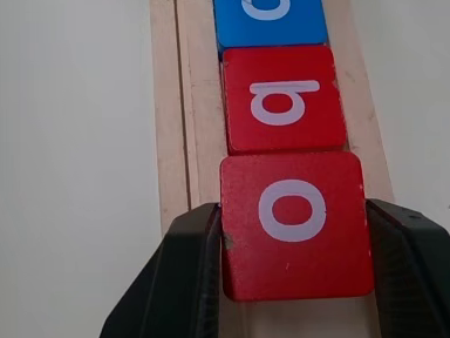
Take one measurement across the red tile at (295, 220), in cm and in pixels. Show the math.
Physical size ≈ 3.1 cm
Edges: (293, 153), (299, 299)
Size in pixels = √((299 - 293)² + (299 - 153)²) = 146 px
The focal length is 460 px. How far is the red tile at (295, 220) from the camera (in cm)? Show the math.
Depth = focal length · physical size / size in pixels = 460 · 3.1 / 146 = 9.8 cm
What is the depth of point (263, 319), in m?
0.11
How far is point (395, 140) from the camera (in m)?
0.13
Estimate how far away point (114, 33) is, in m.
0.14
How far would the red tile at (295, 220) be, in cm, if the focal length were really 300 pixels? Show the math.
Depth = focal length · physical size / size in pixels = 300 · 3.1 / 146 = 6.4 cm
